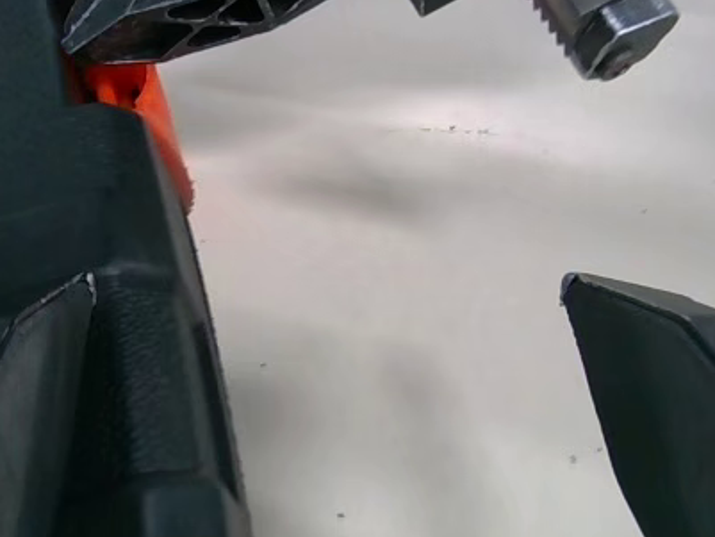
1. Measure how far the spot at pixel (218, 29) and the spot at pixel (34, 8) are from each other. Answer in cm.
Roughly 3.8 cm in a straight line.
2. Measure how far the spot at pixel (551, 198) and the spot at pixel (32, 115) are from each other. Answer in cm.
Roughly 12.5 cm in a straight line.
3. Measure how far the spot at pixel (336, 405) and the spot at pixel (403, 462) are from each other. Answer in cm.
Roughly 1.8 cm in a straight line.
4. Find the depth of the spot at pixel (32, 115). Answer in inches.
About 4.6 in.
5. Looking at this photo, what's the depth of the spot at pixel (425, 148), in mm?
Roughly 189 mm.
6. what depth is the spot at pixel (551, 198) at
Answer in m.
0.183 m.
